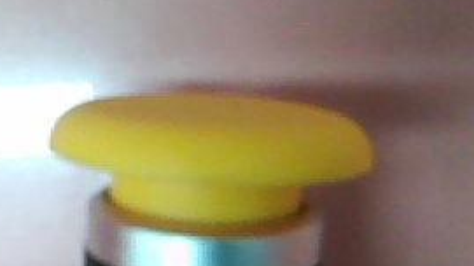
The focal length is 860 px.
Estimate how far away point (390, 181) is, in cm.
13.8
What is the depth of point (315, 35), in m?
0.136
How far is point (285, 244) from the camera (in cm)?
9.9
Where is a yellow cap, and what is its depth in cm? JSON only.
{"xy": [195, 158], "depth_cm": 9.5}
